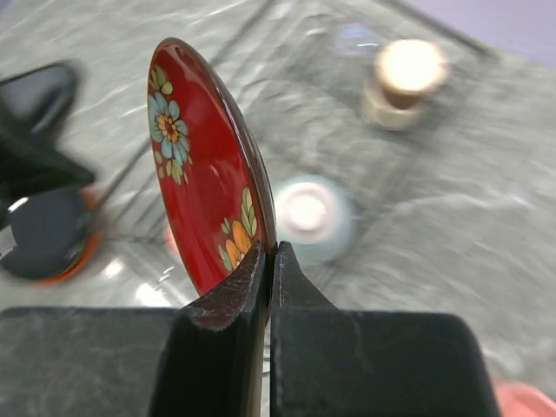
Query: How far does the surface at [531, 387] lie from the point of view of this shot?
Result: 0.376m
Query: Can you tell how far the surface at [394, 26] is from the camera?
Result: 0.498m
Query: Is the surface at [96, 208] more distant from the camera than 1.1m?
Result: no
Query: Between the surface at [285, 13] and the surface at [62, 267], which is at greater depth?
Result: the surface at [285, 13]
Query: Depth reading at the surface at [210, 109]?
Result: 0.171m
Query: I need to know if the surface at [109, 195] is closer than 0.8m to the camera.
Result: yes
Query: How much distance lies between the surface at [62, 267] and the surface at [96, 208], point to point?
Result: 0.093m
